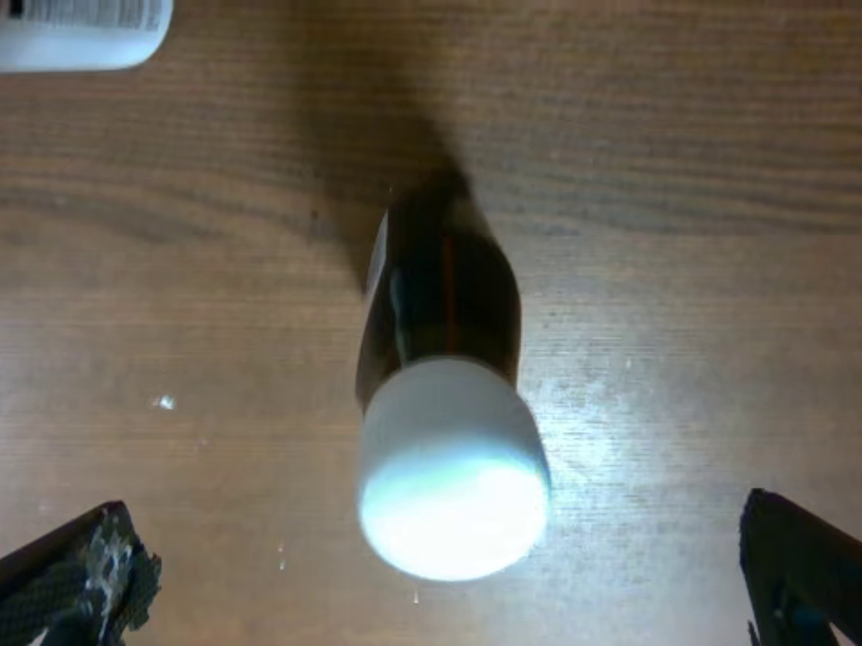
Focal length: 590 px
How do I reposition the tool tip sideways and up or down so it's aimed at the white squeeze bottle at (17, 27), in metres?
0.063 to the left; 0.075 up
How do I reposition the tool tip sideways and up or down so it's aimed at the white cap at (448, 447), in metres?
0.005 to the right; 0.023 up
If the hand keeps moving straight where it points, how far until the fingertips are level with the white squeeze bottle at (17, 27), in metres? Leave out the unit.
0.030
How far from the camera would you say the white cap at (448, 447) is, in metres? Leave out the unit.
0.079
